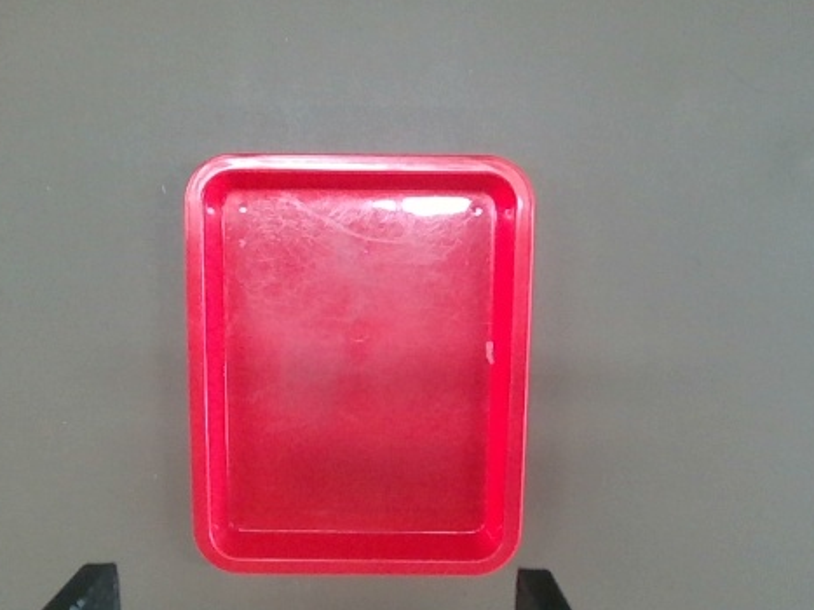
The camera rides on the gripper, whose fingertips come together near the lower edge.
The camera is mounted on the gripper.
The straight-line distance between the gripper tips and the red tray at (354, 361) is 39.2 cm.
